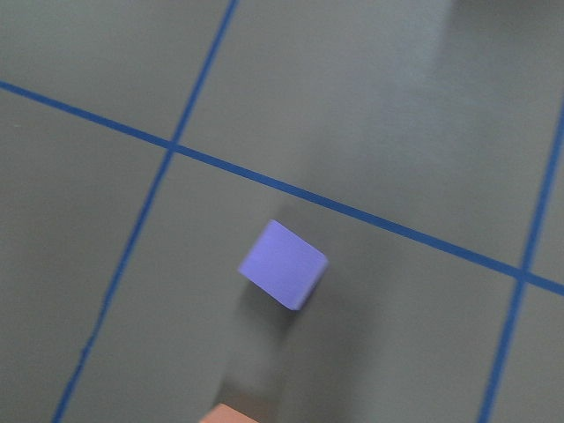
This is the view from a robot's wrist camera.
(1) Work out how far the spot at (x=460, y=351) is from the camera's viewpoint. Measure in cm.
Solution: about 40.4 cm
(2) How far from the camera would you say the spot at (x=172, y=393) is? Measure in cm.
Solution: about 44.3 cm
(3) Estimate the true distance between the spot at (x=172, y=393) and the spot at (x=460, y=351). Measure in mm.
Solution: about 306 mm
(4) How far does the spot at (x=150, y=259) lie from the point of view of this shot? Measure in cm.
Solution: about 47.8 cm
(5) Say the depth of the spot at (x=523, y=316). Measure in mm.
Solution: about 400 mm
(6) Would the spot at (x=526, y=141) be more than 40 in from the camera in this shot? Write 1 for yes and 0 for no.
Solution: 0
